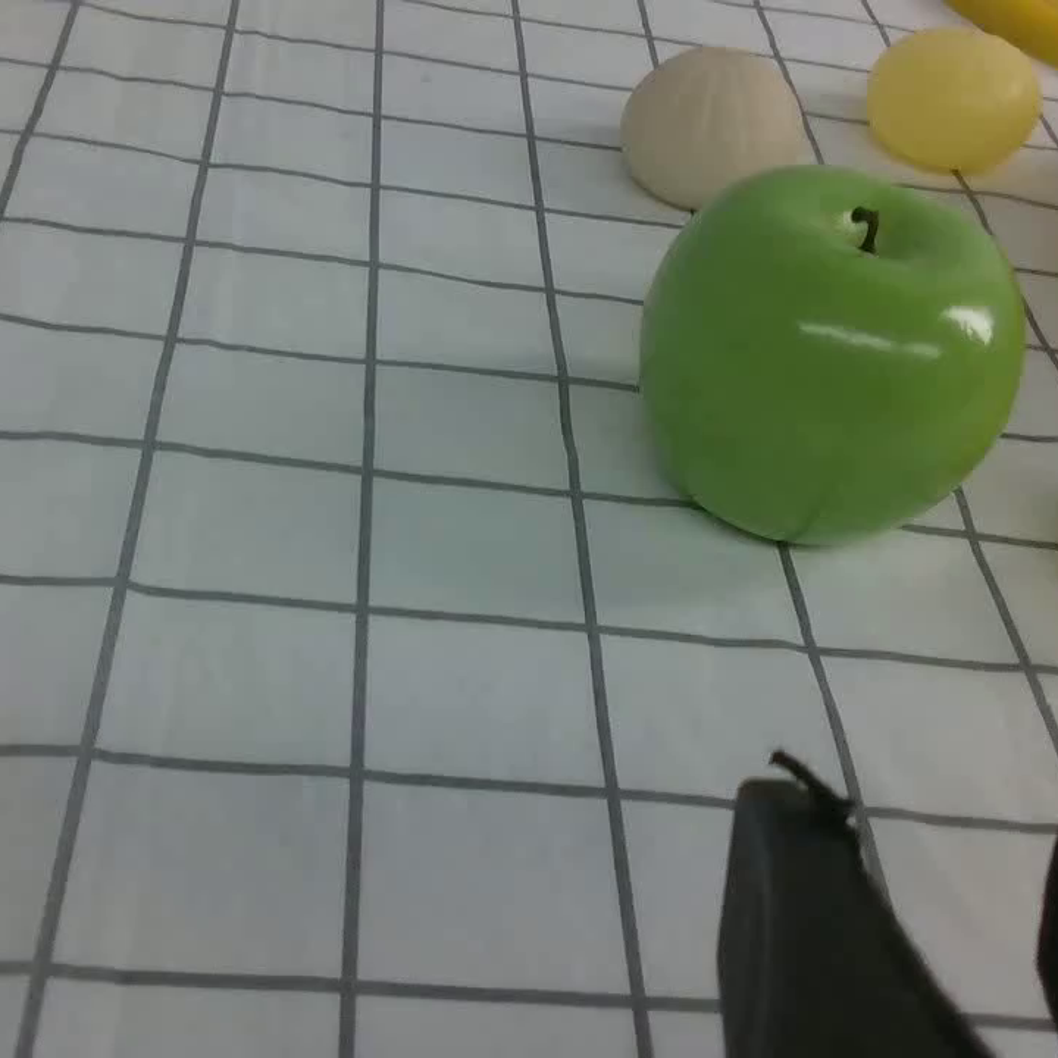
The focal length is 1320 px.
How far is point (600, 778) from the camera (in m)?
0.252
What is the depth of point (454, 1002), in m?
0.218
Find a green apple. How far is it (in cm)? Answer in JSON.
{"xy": [829, 353], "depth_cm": 26.0}
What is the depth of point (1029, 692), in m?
0.284
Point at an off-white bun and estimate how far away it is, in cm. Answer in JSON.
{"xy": [711, 127], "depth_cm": 38.1}
